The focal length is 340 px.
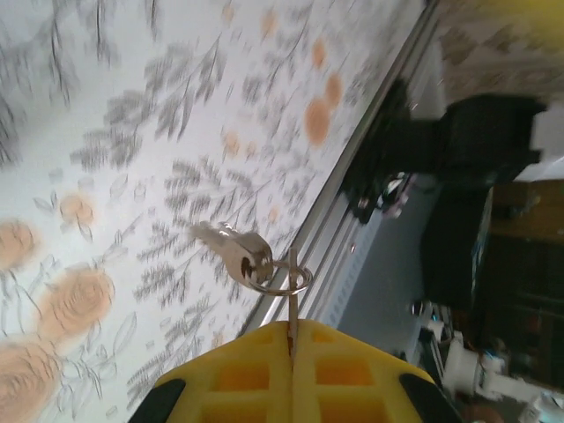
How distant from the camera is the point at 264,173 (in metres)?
0.247

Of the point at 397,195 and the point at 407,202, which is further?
the point at 407,202

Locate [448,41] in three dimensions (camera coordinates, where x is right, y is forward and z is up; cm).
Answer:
(27.8, 58.0, 29.0)

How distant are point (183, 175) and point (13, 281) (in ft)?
0.294

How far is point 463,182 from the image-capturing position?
1.127ft

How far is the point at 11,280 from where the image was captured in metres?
0.130

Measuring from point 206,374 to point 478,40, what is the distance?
26.25 inches

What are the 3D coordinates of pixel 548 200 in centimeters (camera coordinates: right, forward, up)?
(297.1, 382.9, 13.1)

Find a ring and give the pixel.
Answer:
[284, 280]

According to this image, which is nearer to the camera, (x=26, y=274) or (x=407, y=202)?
(x=26, y=274)

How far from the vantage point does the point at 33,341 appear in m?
0.139

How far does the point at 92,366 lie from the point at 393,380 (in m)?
0.153

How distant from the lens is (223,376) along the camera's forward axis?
70mm

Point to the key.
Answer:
(292,298)

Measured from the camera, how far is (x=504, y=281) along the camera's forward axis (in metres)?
3.653

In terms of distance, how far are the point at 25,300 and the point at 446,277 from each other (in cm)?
66.3

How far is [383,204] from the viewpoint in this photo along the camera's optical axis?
449 mm

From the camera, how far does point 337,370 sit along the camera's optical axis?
7.3 cm

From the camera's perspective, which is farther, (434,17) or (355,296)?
(434,17)
